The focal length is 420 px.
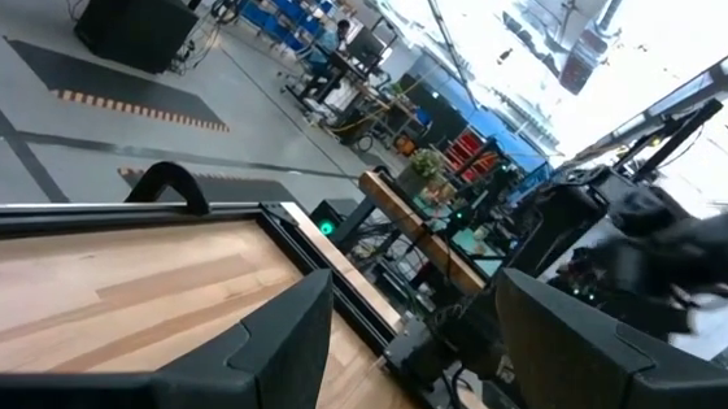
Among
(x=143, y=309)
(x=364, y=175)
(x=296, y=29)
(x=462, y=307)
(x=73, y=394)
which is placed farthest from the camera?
(x=296, y=29)

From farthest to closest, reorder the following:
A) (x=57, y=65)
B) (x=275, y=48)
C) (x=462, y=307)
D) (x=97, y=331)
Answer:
(x=275, y=48) → (x=57, y=65) → (x=462, y=307) → (x=97, y=331)

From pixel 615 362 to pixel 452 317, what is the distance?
581 millimetres

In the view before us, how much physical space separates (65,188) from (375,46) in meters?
4.394

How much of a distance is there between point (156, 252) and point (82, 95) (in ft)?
8.144

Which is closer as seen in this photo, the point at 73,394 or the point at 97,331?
the point at 73,394

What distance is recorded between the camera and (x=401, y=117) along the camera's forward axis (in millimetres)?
5499

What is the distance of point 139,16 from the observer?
2.985 metres

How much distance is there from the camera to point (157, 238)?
0.514m

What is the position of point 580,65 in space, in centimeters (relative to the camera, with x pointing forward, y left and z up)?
(456.4, -239.7, 153.6)

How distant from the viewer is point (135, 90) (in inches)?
117.55

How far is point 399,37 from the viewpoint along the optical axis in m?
5.373

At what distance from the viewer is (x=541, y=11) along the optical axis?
466.5 centimetres

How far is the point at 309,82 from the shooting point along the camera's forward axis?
18.806 feet

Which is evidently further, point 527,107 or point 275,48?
point 275,48

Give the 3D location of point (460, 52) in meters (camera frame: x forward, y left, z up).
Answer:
(5.163, -1.184, 1.865)

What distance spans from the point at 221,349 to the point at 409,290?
2.769 meters

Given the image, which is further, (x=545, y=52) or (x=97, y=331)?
(x=545, y=52)

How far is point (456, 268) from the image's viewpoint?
5.226 ft

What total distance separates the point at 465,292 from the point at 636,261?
1223mm

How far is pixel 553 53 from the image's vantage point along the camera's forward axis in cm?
477.4

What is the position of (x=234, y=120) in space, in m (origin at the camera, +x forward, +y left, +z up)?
(3.903, 1.180, 0.767)

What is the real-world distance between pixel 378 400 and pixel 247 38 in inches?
242.27
